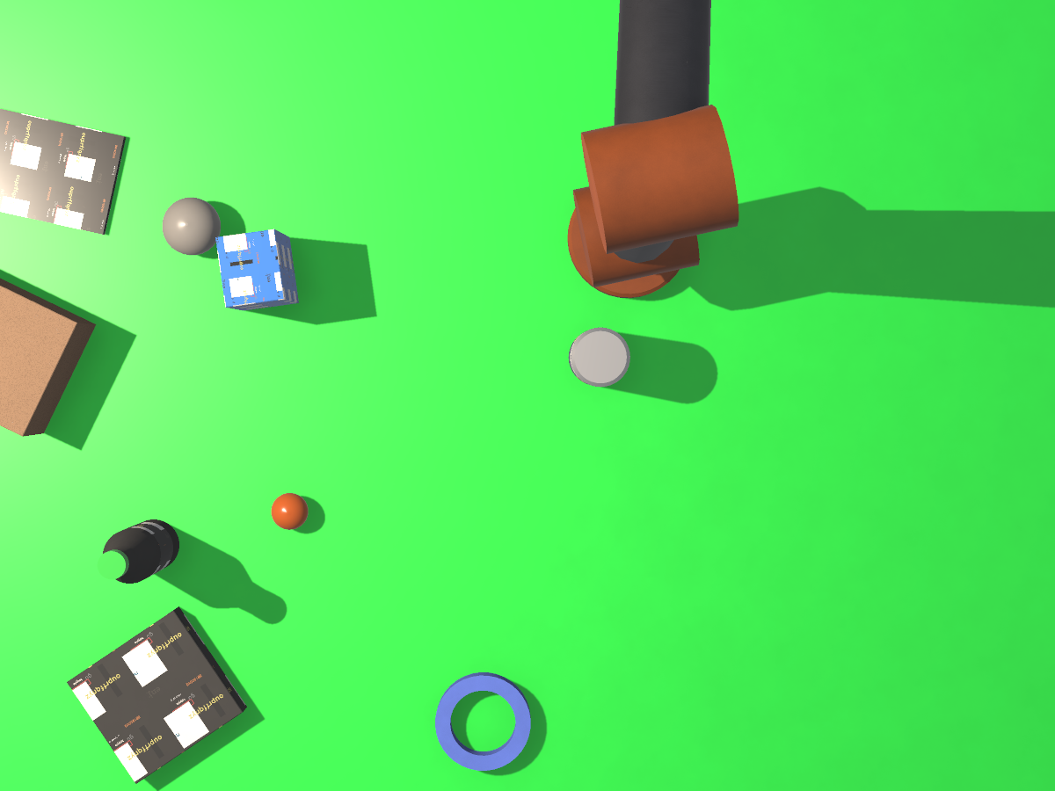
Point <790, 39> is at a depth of 2.26 m.
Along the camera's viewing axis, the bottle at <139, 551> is 2.10 m out.
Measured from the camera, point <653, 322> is 2.26 m away.
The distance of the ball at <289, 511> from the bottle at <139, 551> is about 0.20 m.
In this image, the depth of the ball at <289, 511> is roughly 2.22 m.
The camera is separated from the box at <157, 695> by 2.23 m.
